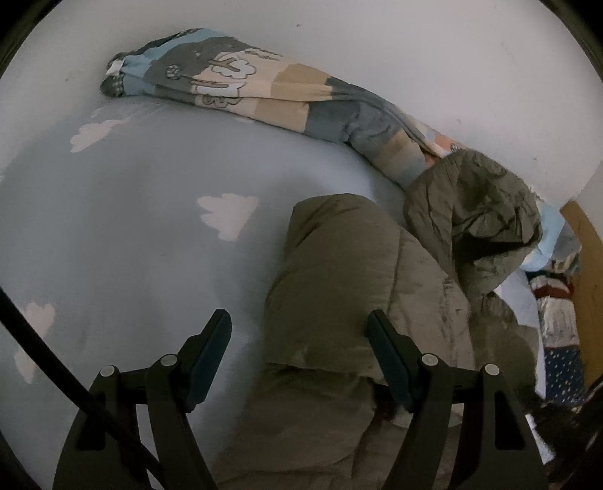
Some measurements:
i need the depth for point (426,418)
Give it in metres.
It's about 0.044 m away.

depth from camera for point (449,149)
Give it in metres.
Roughly 0.476 m.

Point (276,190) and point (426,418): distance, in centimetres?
About 31.8 cm, straight-line.

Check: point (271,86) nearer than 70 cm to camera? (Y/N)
Y

